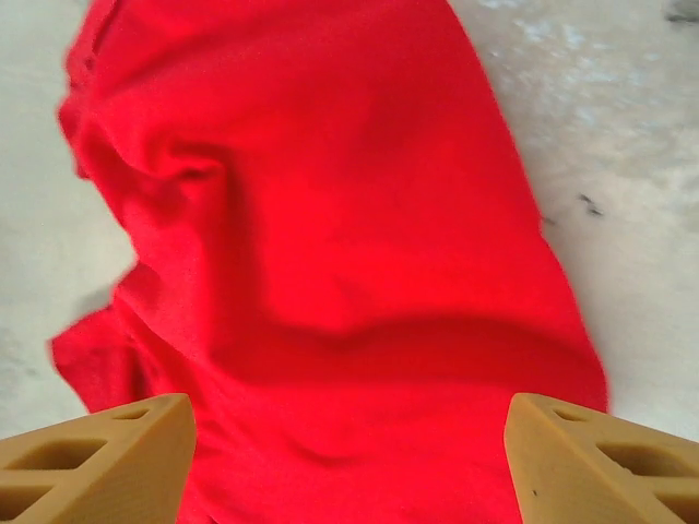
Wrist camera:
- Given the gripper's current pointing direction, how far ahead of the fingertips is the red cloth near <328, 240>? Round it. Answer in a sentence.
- Measured along the approach axis, the fingertips are short of the red cloth near <328, 240> by 9 centimetres.
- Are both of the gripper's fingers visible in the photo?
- Yes, both of the gripper's fingers are visible.
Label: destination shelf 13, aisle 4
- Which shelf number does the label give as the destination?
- The label gives shelf 13 as the destination.
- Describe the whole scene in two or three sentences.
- A crumpled piece of bright red fabric lies across a pale, whitish-grey surface with a few dark marks on it. Two yellowish-tan gripper fingers with cut-out openings reach in from the lower left and lower right corners.
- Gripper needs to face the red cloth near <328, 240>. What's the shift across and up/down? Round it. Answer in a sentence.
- To center the red cloth near <328, 240> on the tool axis, the gripper moves 1 centimetre to the left and 0 centimetres up.
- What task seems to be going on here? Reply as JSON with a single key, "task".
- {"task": "handling or folding a piece of fabric"}
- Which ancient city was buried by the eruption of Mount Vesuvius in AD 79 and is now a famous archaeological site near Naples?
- Pompeii was buried by the eruption of Mount Vesuvius in AD 79.
